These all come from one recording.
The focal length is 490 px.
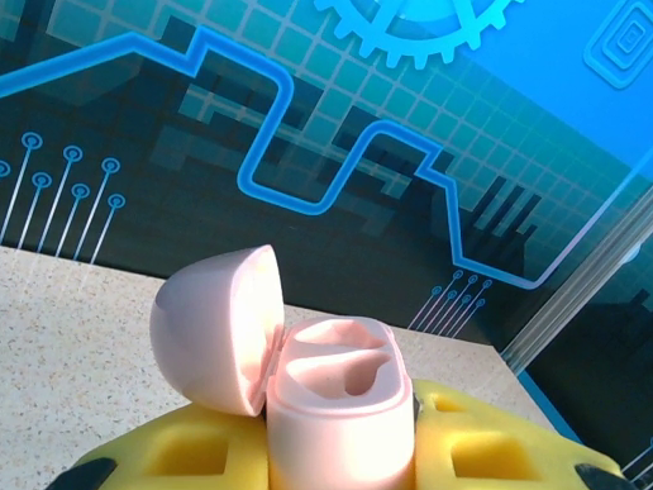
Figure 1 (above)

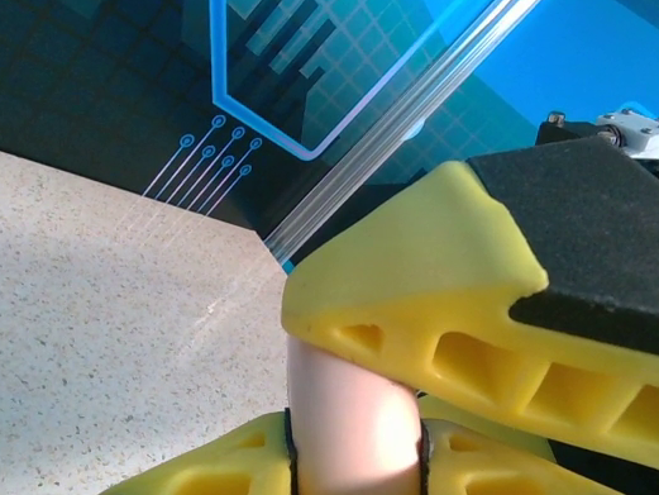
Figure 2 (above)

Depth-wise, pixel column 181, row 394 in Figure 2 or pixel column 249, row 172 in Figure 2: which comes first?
Pixel column 181, row 394 in Figure 2.
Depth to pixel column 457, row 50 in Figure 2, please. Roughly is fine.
0.73m.
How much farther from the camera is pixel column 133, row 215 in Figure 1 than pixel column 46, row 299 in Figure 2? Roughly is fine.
0.20m.
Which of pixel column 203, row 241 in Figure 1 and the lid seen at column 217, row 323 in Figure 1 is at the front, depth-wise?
The lid seen at column 217, row 323 in Figure 1.
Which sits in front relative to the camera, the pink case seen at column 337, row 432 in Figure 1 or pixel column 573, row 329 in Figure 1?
The pink case seen at column 337, row 432 in Figure 1.
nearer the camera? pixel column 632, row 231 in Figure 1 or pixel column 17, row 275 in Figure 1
Pixel column 17, row 275 in Figure 1.
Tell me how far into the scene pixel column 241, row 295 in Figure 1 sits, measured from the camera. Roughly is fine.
0.07m.
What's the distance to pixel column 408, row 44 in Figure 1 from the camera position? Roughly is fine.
0.54m.
